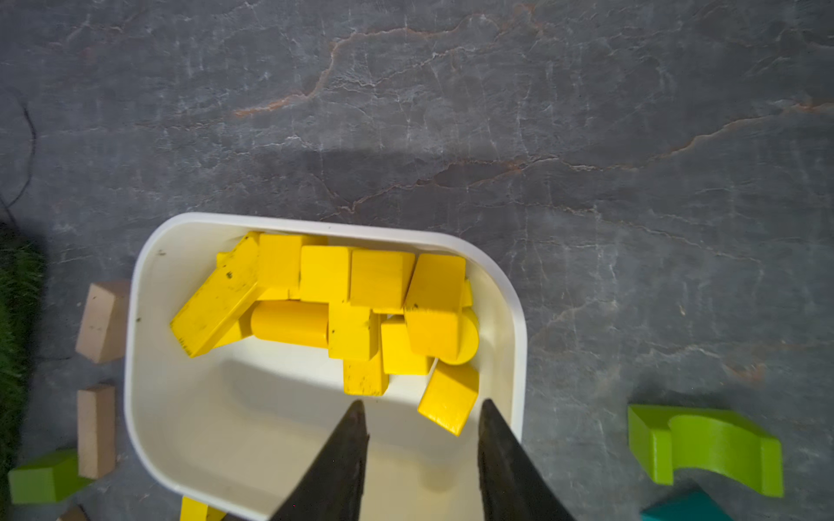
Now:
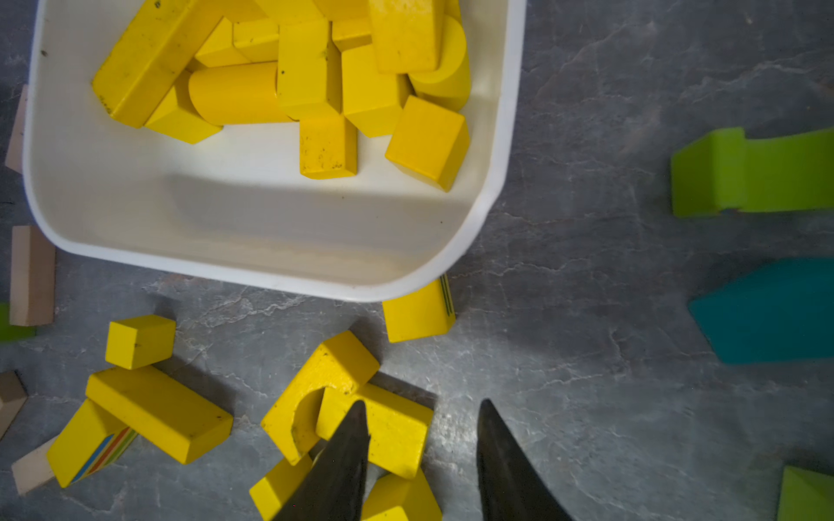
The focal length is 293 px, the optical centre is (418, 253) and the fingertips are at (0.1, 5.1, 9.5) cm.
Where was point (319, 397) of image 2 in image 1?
out of view
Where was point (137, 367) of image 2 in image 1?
out of view
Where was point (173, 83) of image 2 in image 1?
[237, 319]
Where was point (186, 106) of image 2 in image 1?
[247, 333]
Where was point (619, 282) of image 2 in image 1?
[591, 491]
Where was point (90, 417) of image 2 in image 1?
out of view
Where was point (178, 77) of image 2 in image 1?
[242, 315]
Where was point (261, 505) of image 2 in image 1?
out of view
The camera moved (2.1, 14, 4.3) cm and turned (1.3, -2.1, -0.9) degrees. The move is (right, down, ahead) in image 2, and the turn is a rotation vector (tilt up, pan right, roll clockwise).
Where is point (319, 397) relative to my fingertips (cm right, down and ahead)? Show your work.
Match in image 1: out of view, so can't triangulate
Depth ~ 16.2 cm
Right of the camera ~ -5.4 cm
Down from the camera ~ 7.4 cm
Offset = (right, down, depth) - fingertips = (-5.4, 7.4, 16.2) - (0.1, 5.1, 9.5) = (-5.5, 2.3, 6.7) cm
Between the fingers? no
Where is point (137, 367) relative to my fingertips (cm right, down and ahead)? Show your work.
Match in image 1: out of view, so can't triangulate
Depth ~ 19.0 cm
Right of the camera ~ -18.3 cm
Down from the camera ~ 6.9 cm
Offset = (right, down, depth) - fingertips = (-18.3, 6.9, 19.0) - (0.1, 5.1, 9.5) = (-18.4, 1.8, 9.5) cm
Between the fingers? no
